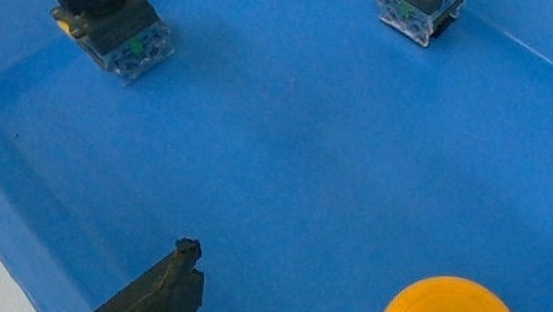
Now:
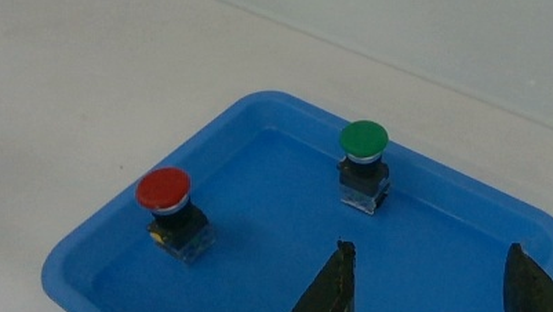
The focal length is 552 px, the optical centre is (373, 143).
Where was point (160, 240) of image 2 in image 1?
[71, 34]
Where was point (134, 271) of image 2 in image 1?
[45, 81]
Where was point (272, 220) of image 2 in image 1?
[267, 34]
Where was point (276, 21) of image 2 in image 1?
out of view
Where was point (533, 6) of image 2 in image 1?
out of view
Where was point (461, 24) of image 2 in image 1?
out of view
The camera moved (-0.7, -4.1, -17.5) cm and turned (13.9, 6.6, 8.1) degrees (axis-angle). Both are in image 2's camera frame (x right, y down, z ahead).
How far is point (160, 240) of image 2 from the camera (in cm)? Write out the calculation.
In image 1: (71, 34)
Lens distortion: small
Corrected for the turn = (71, 34) rotated by (-13.9, -6.6, -8.1) degrees = (-18, 217)
Disparity in x = -18 − 160 = -178 px
Pixels from centre = -18 − 373 = -391 px
Depth = (focal length × move right − pixels from centre × move ahead) / disparity = (552 × (-0.7) − (-391) × (-17.5)) / (-178) = (-386.4 − 6842.5) / (-178) = -7228.9 / (-178) = 40.6 cm
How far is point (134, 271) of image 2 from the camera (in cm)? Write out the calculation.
In image 1: (45, 81)
Lens distortion: small
Corrected for the turn = (45, 81) rotated by (-13.9, -6.6, -8.1) degrees = (-49, 272)
Disparity in x = -49 − 134 = -183 px
Pixels from centre = -49 − 373 = -422 px
Depth = (focal length × move right − pixels from centre × move ahead) / disparity = (552 × (-0.7) − (-422) × (-17.5)) / (-183) = (-386.4 − 7385) / (-183) = -7771.4 / (-183) = 42.5 cm
